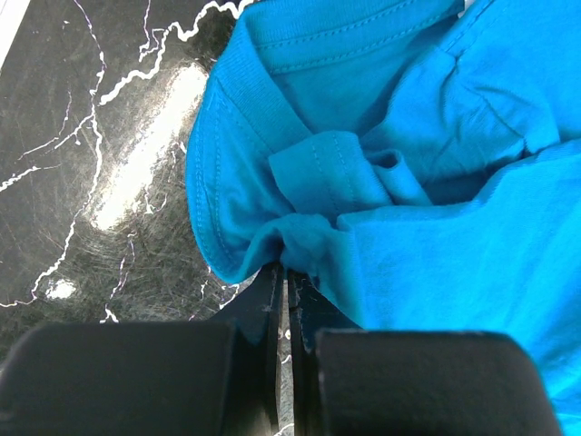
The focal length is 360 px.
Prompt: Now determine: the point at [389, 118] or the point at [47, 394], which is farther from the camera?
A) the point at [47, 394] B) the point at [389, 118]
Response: B)

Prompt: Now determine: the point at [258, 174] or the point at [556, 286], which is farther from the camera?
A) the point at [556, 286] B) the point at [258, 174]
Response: A)

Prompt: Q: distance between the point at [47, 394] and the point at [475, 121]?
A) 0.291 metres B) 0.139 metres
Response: B)

